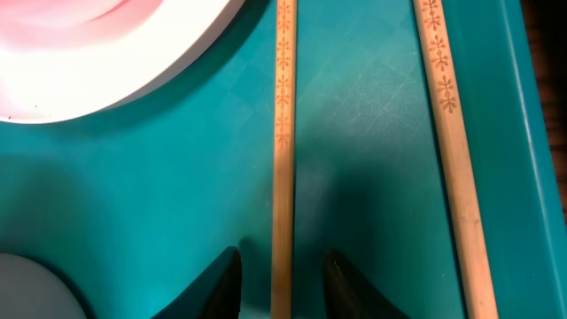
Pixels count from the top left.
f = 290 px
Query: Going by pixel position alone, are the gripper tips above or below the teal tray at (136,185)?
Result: below
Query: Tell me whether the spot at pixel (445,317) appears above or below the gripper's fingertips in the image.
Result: below
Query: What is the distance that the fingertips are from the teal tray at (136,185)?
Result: about 0.068 m
